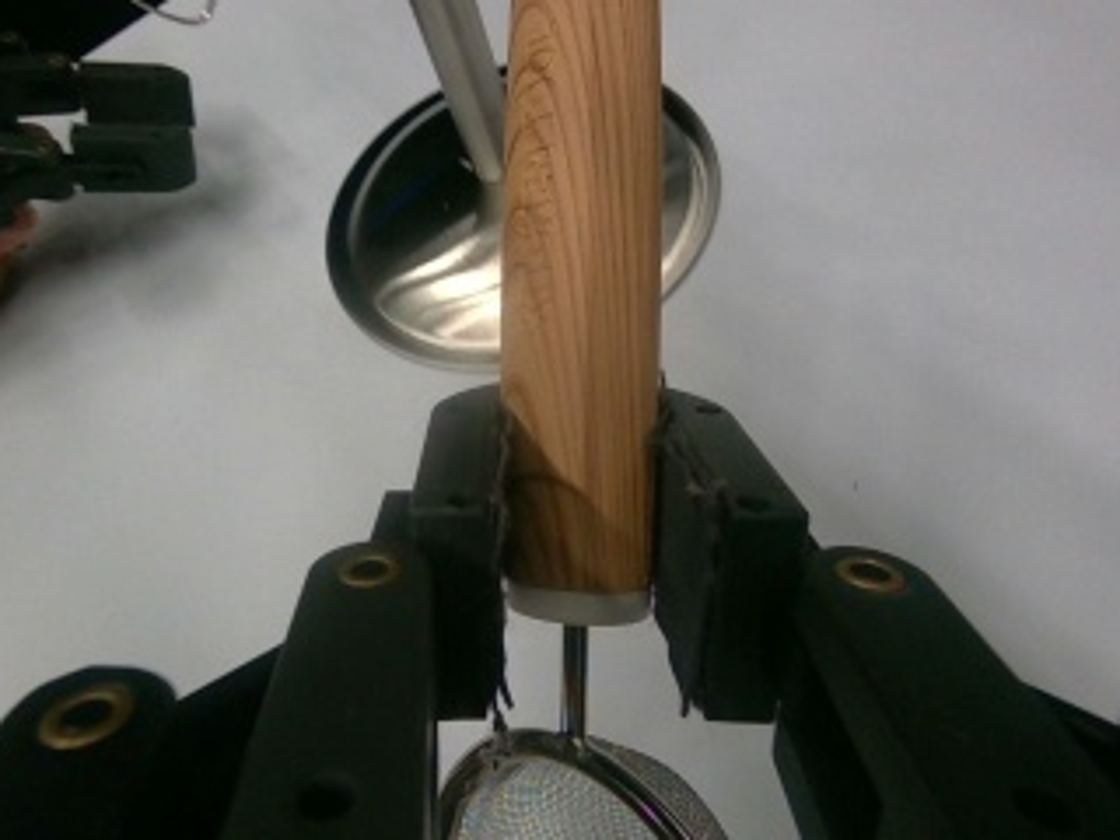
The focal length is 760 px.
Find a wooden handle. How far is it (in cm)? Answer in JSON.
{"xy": [579, 281], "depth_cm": 9.4}
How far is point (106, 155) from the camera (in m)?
0.265
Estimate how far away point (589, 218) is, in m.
0.094
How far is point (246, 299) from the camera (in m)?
0.297
